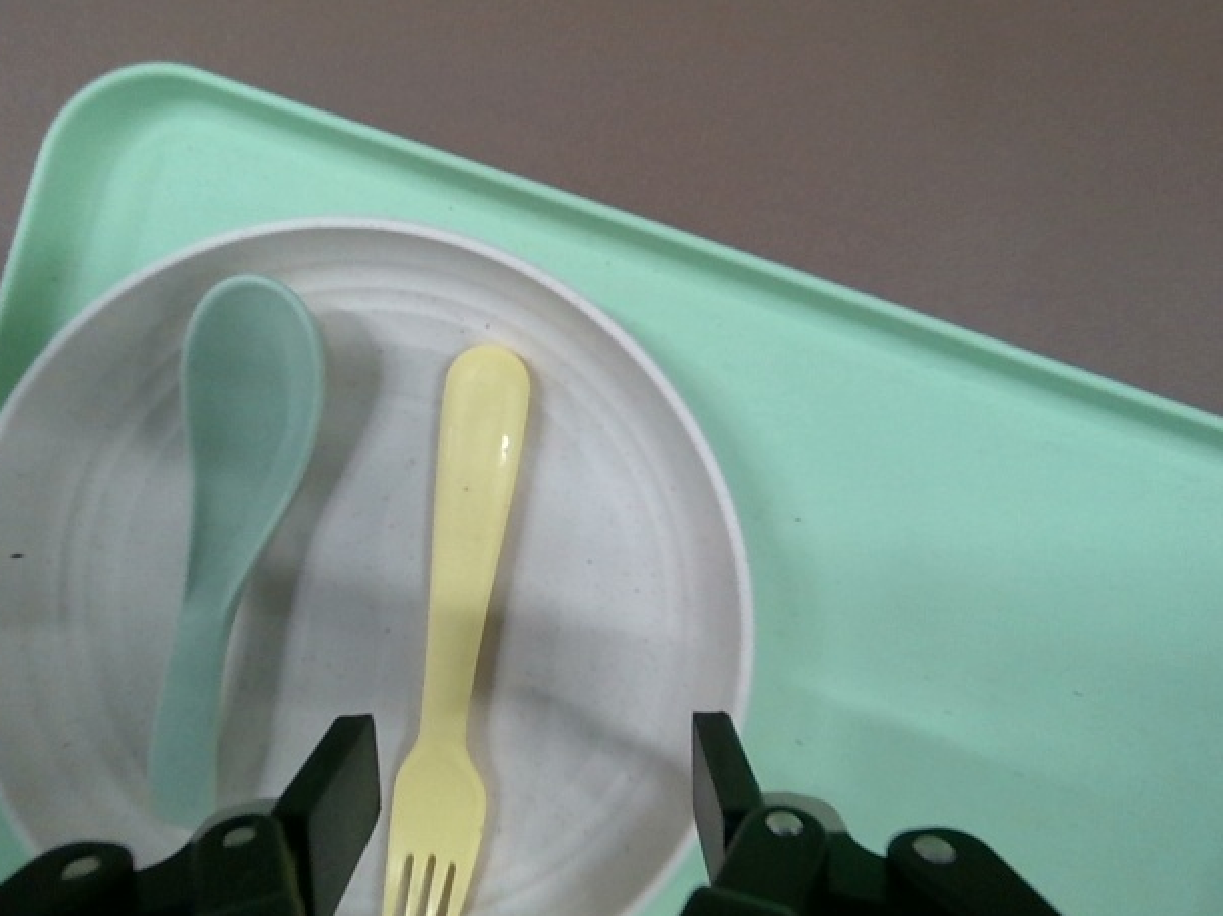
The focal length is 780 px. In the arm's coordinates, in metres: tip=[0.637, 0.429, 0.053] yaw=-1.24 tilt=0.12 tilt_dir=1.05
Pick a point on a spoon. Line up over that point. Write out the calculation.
Spoon: at (252, 366)
Where the gripper would land: (558, 680)
Error right in the picture ≈ -0.073 m
Error up in the picture ≈ 0.084 m
Picture right, in the arm's axes = (cos(yaw), sin(yaw)) = (cos(-1.24), sin(-1.24)) = (0.325, -0.946)
Picture up, in the arm's axes = (-sin(yaw), cos(yaw)) = (0.946, 0.325)
Move = error right × picture right + error up × picture up = -0.073 × (0.325, -0.946) + 0.084 × (0.946, 0.325) = (0.056, 0.096) m
Goal = tip + move = (0.637, 0.429) + (0.056, 0.096) = (0.693, 0.525) m
Distance to move = √(0.056² + 0.096²) = 0.111 m
Already lined up (within 0.02 m)? 0.111 ≥ 0.02, so no
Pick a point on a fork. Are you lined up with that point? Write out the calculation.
Fork: at (440, 794)
Where the gripper would land: (558, 680)
Error right in the picture ≈ -0.029 m
Error up in the picture ≈ -0.027 m
Picture right, in the arm's axes = (cos(yaw), sin(yaw)) = (cos(-1.24), sin(-1.24)) = (0.325, -0.946)
Picture up, in the arm's axes = (-sin(yaw), cos(yaw)) = (0.946, 0.325)
Move = error right × picture right + error up × picture up = -0.029 × (0.325, -0.946) + (-0.027) × (0.946, 0.325) = (-0.035, 0.019) m
Goal = tip + move = (0.637, 0.429) + (-0.035, 0.019) = (0.602, 0.448) m
Distance to move = √((-0.035)² + 0.019²) = 0.040 m
Lined up (within 0.02 m)? 0.040 ≥ 0.02, so no
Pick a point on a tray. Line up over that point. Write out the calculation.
Tray: at (985, 523)
Where the gripper would land: (558, 680)
Error right in the picture ≈ 0.114 m
Error up in the picture ≈ 0.042 m
Picture right, in the arm's axes = (cos(yaw), sin(yaw)) = (cos(-1.24), sin(-1.24)) = (0.325, -0.946)
Picture up, in the arm's axes = (-sin(yaw), cos(yaw)) = (0.946, 0.325)
Move = error right × picture right + error up × picture up = 0.114 × (0.325, -0.946) + 0.042 × (0.946, 0.325) = (0.077, -0.094) m
Goal = tip + move = (0.637, 0.429) + (0.077, -0.094) = (0.714, 0.335) m
Distance to move = √(0.077² + (-0.094)²) = 0.122 m
Already lined up (within 0.02 m)? 0.122 ≥ 0.02, so no
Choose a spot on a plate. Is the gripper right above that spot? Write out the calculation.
Plate: at (623, 617)
Where the gripper would land: (558, 680)
Error right in the picture ≈ 0.018 m
Error up in the picture ≈ 0.018 m
Picture right, in the arm's axes = (cos(yaw), sin(yaw)) = (cos(-1.24), sin(-1.24)) = (0.325, -0.946)
Picture up, in the arm's axes = (-sin(yaw), cos(yaw)) = (0.946, 0.325)
Move = error right × picture right + error up × picture up = 0.018 × (0.325, -0.946) + 0.018 × (0.946, 0.325) = (0.023, -0.011) m
Goal = tip + move = (0.637, 0.429) + (0.023, -0.011) = (0.660, 0.418) m
Distance to move = √(0.023² + (-0.011)²) = 0.025 m
Lined up (within 0.02 m)? 0.025 ≥ 0.02, so no
